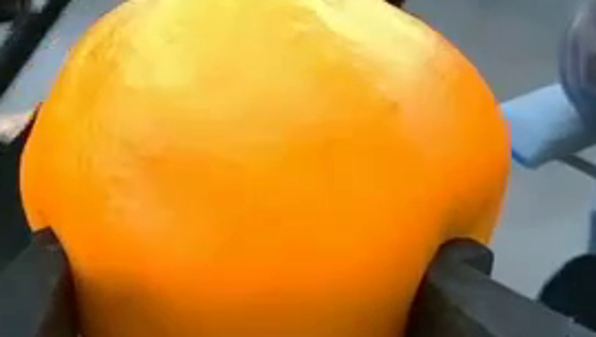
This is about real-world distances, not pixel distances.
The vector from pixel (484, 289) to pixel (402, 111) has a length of 2.3 cm.
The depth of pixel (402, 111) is 9.2 cm.
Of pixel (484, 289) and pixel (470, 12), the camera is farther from pixel (470, 12).
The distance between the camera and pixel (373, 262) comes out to 8.8 cm.
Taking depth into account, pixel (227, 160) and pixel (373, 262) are 2.1 cm apart.
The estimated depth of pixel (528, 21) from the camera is 293.8 cm.
